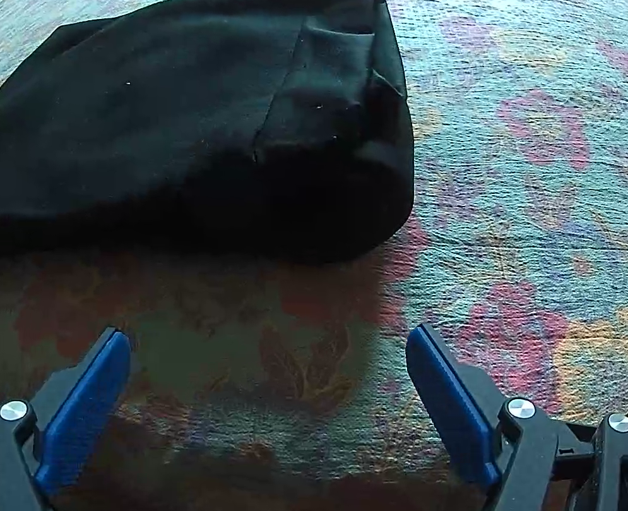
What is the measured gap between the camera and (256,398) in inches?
6.28

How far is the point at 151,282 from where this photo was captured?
19.0 cm

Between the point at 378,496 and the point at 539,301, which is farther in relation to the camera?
the point at 539,301

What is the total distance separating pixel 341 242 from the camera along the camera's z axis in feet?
0.605

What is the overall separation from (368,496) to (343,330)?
0.246 ft

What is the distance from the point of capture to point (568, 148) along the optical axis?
227mm

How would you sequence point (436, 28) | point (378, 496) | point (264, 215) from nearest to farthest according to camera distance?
1. point (378, 496)
2. point (264, 215)
3. point (436, 28)

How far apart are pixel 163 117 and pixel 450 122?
180 millimetres

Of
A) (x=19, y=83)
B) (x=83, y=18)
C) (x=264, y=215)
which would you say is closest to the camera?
(x=264, y=215)

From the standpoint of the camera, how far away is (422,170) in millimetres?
220

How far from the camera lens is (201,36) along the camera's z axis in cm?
21.9

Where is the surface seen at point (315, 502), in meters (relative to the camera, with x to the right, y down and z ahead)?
(0.003, 0.100, 0.136)

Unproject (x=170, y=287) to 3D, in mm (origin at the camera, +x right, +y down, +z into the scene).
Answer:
(-71, 17, 188)

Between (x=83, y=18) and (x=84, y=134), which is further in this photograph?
(x=83, y=18)

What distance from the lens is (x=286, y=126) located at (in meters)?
0.163

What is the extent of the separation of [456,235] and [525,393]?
0.088m

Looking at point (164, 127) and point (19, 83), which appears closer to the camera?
point (164, 127)

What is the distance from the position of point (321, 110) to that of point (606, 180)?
0.670 feet

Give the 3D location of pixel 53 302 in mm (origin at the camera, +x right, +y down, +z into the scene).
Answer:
(-144, 30, 185)

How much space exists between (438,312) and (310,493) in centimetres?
9.7

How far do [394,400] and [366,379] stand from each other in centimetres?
1.5

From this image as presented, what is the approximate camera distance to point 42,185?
0.175 meters

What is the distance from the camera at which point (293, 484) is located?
0.140 metres
